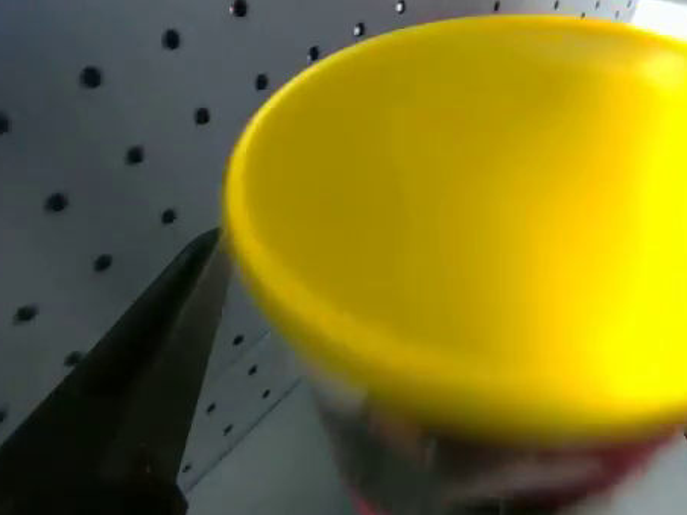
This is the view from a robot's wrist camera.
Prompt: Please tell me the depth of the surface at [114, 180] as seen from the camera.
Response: It's about 15.6cm away.

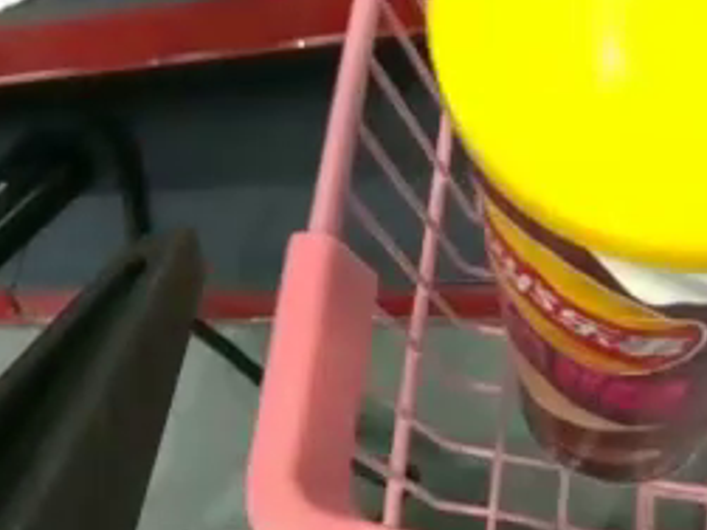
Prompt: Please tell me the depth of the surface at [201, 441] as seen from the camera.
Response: It's about 108.1cm away.

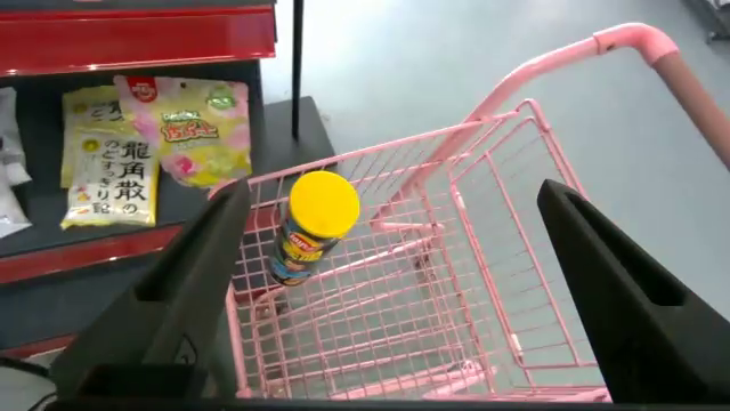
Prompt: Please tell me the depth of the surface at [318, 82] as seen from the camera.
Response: It's about 144.3cm away.

